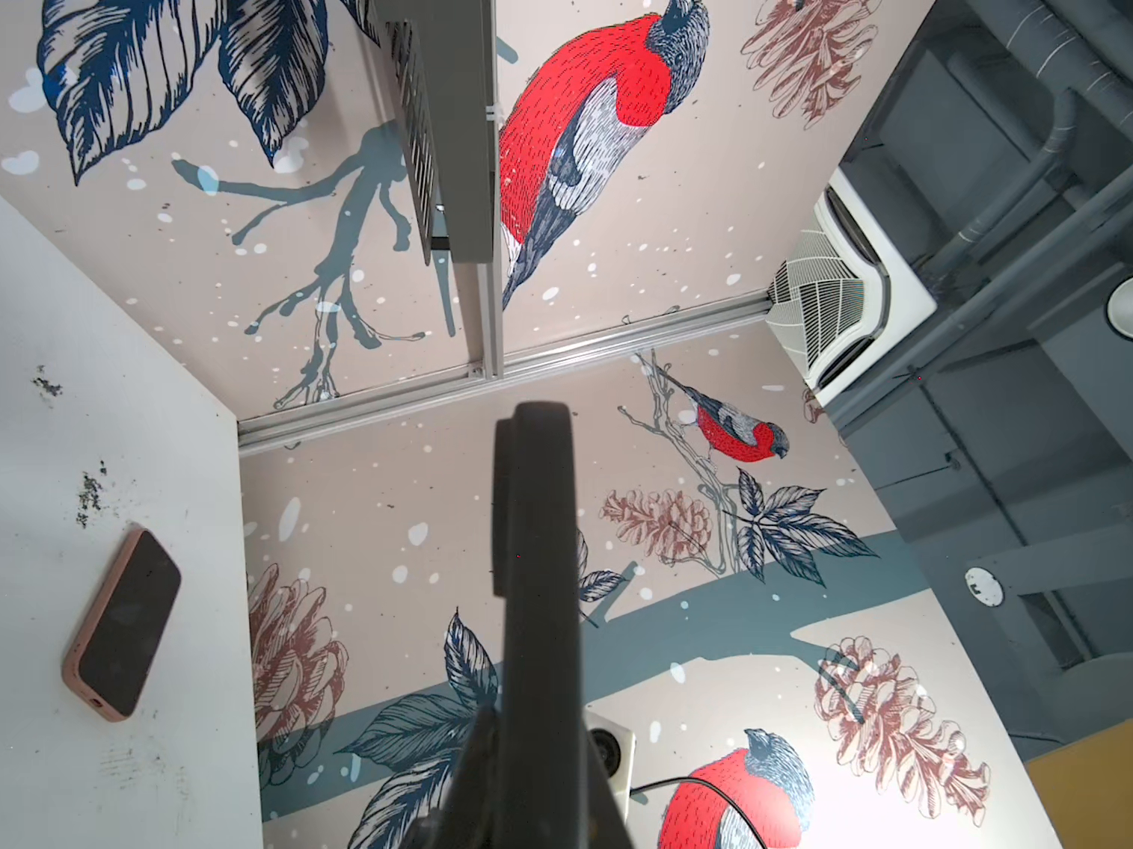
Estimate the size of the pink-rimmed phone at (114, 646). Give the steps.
True span ~ 14.8 cm
Endpoints: (90, 706), (158, 540)
Apparent span = sqrt((158 - 90)**2 + (706 - 540)**2) = 179 px
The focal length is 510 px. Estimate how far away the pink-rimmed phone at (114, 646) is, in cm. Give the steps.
Distance from the camera = focal length * true span / apparent span = 510 * 14.8 / 179 = 42.2 cm
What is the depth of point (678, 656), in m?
0.70
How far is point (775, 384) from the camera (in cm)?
87.6
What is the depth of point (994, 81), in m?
1.75
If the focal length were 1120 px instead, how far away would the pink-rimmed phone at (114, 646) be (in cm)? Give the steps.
Distance from the camera = focal length * true span / apparent span = 1120 * 14.8 / 179 = 92.6 cm
